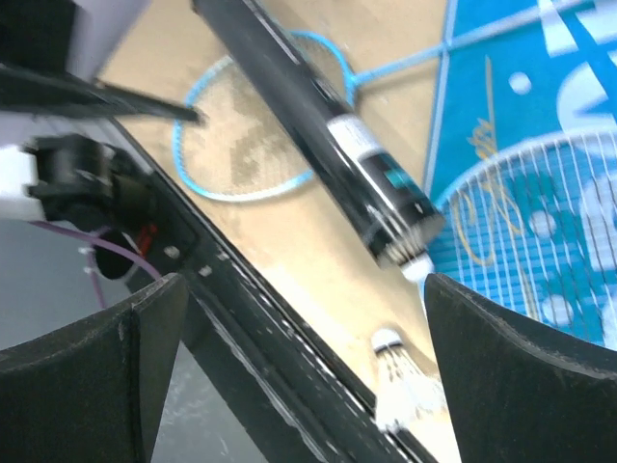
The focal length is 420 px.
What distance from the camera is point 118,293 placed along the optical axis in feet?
1.736

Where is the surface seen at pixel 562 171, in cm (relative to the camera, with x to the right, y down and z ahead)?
(20.9, -5.0, 34.2)

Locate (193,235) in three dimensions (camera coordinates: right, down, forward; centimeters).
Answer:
(-13.7, 0.5, 50.0)

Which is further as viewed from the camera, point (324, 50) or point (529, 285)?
point (324, 50)

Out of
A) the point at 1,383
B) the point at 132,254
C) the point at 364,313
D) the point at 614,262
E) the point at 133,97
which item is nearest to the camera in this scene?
the point at 1,383

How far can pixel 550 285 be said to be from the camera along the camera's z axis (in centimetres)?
33.0

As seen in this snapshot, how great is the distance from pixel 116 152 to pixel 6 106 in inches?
16.99

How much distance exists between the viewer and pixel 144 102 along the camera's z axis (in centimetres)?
21.0

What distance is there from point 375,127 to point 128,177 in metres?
0.326

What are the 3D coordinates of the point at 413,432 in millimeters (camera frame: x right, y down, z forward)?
(93, 179, 369)

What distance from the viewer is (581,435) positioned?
64mm

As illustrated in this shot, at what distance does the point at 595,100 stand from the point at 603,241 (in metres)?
0.119

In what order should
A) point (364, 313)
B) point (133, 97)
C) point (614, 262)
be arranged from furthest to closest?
point (364, 313), point (614, 262), point (133, 97)

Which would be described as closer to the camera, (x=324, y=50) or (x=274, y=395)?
(x=274, y=395)

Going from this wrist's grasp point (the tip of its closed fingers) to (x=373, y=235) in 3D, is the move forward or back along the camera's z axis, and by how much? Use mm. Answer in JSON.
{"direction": "forward", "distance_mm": 180}

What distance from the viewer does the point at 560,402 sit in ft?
0.226

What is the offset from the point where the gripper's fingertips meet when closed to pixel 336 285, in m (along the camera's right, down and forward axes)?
(0.030, 0.037, 0.271)

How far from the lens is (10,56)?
0.191 meters

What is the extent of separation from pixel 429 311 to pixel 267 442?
1.105ft

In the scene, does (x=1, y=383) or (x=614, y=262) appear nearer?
(x=1, y=383)

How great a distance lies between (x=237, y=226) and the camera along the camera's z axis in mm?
482

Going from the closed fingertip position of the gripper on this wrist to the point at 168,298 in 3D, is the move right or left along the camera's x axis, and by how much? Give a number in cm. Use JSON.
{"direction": "left", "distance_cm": 4.2}

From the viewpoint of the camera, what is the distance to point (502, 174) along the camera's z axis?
360 millimetres

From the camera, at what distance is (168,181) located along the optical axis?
1.788ft

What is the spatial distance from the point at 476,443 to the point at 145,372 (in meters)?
0.088

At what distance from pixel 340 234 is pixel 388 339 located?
11.5 cm

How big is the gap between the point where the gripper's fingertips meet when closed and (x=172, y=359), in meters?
0.051
